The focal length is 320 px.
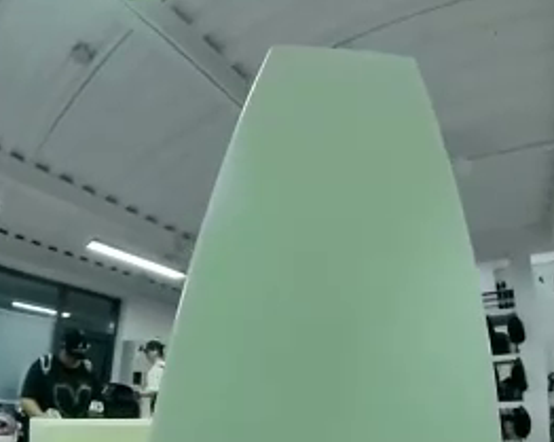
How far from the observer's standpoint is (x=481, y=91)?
1.822 m

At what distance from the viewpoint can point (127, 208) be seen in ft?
10.695

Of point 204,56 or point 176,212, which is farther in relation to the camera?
point 176,212

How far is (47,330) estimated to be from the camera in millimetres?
4008

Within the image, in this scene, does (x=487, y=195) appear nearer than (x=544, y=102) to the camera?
No

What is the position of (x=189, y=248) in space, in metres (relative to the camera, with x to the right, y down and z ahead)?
(-1.056, 0.304, 3.876)

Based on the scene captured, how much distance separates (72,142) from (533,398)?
176.03 inches

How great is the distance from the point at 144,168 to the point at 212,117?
2.778 ft

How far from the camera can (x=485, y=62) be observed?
1645 mm

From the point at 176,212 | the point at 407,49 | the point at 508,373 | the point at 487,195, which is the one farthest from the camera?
the point at 176,212

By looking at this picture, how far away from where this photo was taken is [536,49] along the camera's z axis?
1475 millimetres

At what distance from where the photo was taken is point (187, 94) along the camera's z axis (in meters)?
2.108

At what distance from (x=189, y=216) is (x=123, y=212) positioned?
0.669 m

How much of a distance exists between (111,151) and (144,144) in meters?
0.313

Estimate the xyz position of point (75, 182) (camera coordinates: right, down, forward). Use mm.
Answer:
(-1867, -433, 2889)

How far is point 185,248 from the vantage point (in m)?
3.844

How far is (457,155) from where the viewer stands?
2.334 metres
